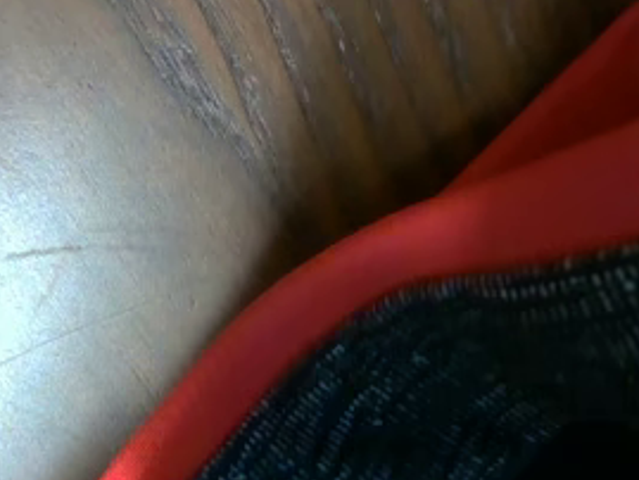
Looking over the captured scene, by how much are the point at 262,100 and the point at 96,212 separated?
0.03m

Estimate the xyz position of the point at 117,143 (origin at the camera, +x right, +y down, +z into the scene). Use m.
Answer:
(-0.029, -0.014, 0.110)

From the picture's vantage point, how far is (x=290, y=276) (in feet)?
0.34

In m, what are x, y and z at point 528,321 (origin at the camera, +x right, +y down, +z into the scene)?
(0.023, 0.009, 0.092)

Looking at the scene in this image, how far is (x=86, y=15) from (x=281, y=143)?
0.03m

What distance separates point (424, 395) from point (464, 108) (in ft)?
0.13

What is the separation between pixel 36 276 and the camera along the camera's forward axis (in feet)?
0.38

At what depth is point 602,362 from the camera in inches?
3.80

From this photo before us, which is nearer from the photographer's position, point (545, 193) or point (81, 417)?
point (545, 193)

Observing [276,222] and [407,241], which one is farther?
[276,222]

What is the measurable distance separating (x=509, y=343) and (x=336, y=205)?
0.105ft

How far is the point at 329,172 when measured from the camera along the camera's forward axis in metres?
0.11

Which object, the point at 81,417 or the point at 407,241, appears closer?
the point at 407,241

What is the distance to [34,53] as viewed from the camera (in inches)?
4.18

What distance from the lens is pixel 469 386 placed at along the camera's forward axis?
103 millimetres

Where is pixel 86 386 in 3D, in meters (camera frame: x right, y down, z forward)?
(-0.037, 0.023, 0.119)

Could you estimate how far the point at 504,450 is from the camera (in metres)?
0.11

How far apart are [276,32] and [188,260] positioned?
3.5cm

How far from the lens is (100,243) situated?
114mm

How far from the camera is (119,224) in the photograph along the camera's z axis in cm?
11.3

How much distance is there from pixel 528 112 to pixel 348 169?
24 millimetres
